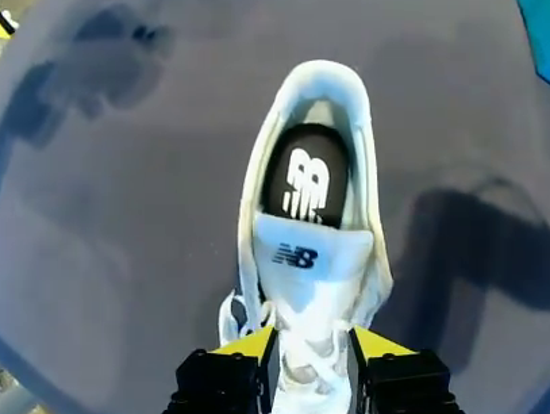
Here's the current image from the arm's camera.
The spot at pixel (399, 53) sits 26 cm from the camera.
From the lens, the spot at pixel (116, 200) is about 25 cm away.
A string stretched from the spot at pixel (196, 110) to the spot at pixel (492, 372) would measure 42 cm.
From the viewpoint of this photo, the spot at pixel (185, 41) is 27 cm away.
